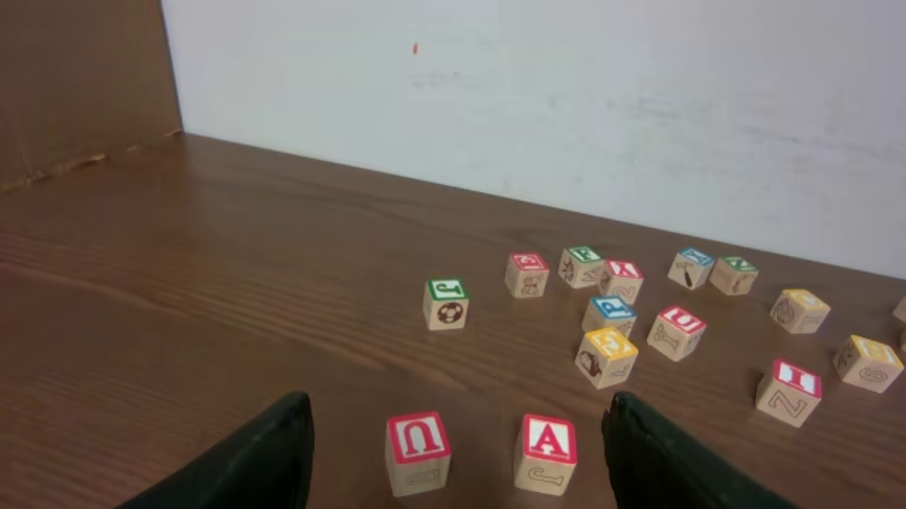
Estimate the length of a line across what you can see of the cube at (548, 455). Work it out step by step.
Actual size ≈ 3.2 cm
Edges: (517, 450), (576, 460)
Apparent size = √((576 - 517)² + (460 - 450)²) = 60 px
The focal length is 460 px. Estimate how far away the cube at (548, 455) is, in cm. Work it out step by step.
Distance from the camera = focal length · actual size / apparent size = 460 · 3.2 / 60 = 24.5 cm
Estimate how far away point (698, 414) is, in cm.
33.1
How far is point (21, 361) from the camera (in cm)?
29.7
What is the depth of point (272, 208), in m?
0.520
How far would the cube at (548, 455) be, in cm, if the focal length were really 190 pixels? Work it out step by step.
Distance from the camera = focal length · actual size / apparent size = 190 · 3.2 / 60 = 10.1 cm
